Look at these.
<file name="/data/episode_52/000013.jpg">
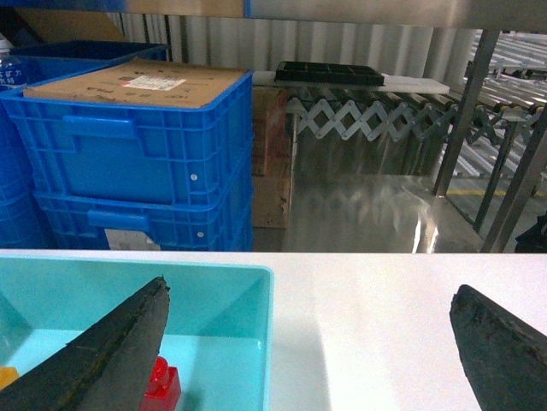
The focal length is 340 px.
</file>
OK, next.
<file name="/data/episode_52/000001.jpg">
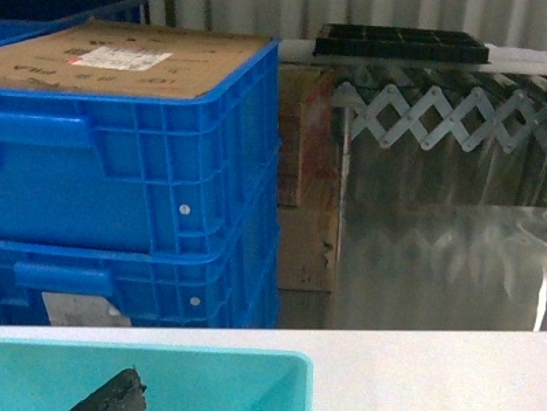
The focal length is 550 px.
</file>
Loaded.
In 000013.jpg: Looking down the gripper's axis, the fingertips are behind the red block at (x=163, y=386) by 4.0 inches.
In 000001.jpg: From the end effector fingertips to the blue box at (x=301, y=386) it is 9.7 inches.
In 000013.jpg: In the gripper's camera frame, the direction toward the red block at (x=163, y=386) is down.
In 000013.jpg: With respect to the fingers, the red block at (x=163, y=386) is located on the left.
